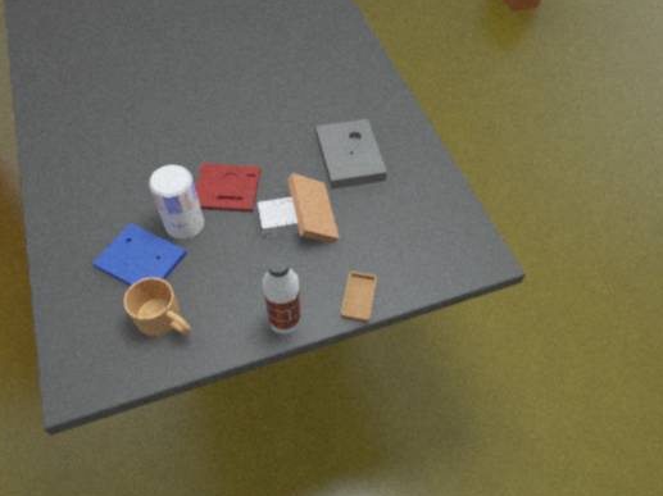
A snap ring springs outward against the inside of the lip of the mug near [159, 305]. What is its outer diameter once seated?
~6.7 centimetres.
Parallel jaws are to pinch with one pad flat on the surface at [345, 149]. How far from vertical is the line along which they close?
~1 deg.
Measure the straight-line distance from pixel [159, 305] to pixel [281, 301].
~23.0 centimetres.
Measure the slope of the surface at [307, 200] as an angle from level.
~34 deg.
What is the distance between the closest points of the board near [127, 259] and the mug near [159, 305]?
~0.7 centimetres.
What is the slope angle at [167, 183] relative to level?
~0 deg.
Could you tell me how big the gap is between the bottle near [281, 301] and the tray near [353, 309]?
~6.4 centimetres.
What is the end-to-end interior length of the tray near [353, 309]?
~7.8 centimetres.
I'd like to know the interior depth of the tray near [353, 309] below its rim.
~1.1 centimetres.
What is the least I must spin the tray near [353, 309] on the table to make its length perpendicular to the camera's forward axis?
~79 deg.
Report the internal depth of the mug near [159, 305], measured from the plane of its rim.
~5.6 centimetres.
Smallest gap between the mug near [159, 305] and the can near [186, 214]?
~11.5 centimetres.
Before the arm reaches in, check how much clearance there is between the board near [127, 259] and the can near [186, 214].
~1.5 centimetres.
